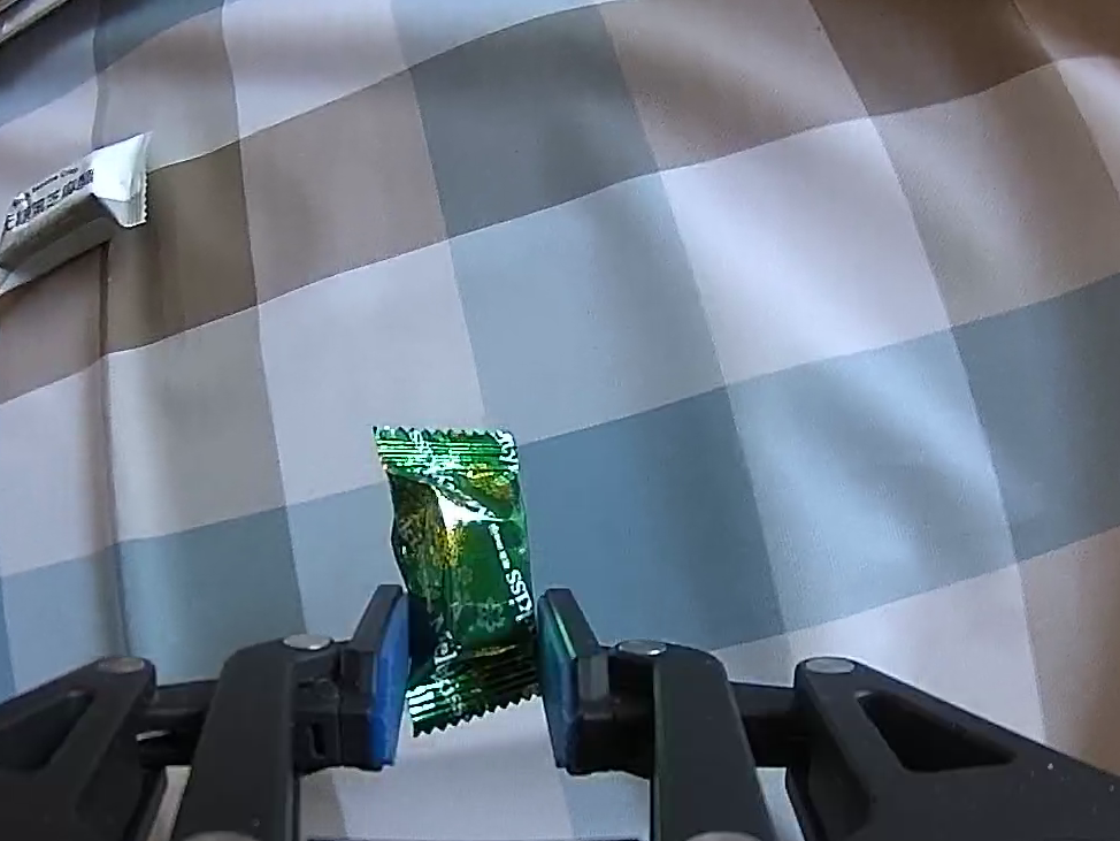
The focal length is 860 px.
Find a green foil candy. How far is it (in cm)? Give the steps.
Pixel: (457, 534)
Edges: (444, 430), (478, 715)
Size in pixels = √((478 − 444)² + (715 − 430)²) = 287 px
True size ≈ 4.7 cm
Depth = focal length × true size / size in pixels = 860 × 4.7 / 287 = 14.1 cm
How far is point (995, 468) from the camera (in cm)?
18.8
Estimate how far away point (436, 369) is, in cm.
23.7
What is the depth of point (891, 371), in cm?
20.0
